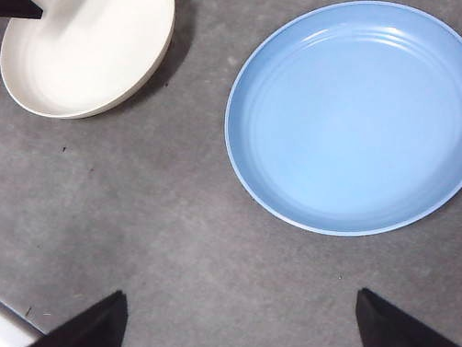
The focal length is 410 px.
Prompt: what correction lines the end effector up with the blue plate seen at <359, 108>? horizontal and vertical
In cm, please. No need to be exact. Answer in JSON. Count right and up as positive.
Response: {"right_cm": 10, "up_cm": 2}

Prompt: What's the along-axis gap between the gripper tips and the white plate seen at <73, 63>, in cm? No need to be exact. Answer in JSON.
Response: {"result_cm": 36}

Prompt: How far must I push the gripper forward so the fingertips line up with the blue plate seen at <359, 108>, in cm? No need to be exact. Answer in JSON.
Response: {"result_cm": 24}

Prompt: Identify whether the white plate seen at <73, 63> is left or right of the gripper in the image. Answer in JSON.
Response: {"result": "left"}

